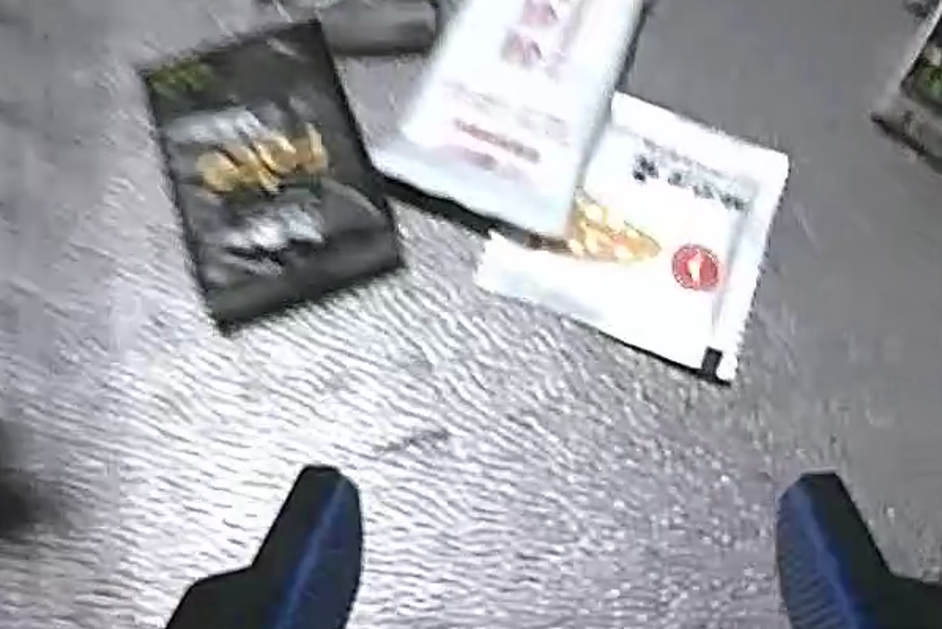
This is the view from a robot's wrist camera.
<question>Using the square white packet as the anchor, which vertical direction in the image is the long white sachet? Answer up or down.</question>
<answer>up</answer>
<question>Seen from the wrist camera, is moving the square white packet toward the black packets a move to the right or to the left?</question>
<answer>left</answer>
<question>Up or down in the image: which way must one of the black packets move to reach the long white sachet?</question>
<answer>up</answer>
